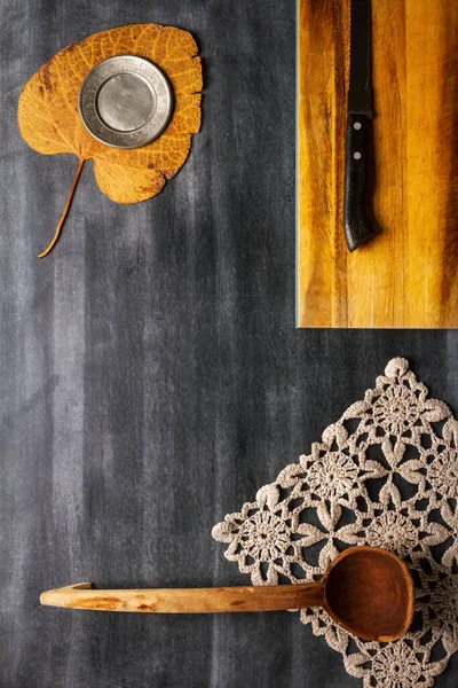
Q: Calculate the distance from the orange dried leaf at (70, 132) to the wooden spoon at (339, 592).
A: 0.46 m
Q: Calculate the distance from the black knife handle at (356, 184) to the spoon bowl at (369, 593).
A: 0.35 m
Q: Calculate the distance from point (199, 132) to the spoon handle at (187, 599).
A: 0.40 m
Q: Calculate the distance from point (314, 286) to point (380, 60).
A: 0.20 m
